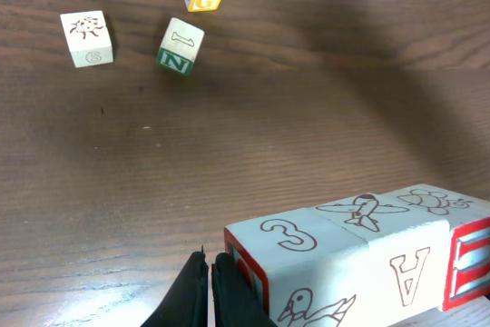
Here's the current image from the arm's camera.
Q: Which way to the block at pixel (83, 24) from the tool tip, left or right?
A: Should be left.
Q: lateral/vertical alignment correction for the duck at pixel (323, 314)
A: The offset is 33 mm to the right and 4 mm down.
Q: Tool tip moves 200 mm along its heading. Still short of the block at pixel (83, 24) afterwards?
A: no
Q: Need the vertical delta between the gripper's pointing axis and the block at pixel (83, 24) in end-effector coordinates.
A: 70 mm up relative to the gripper axis.
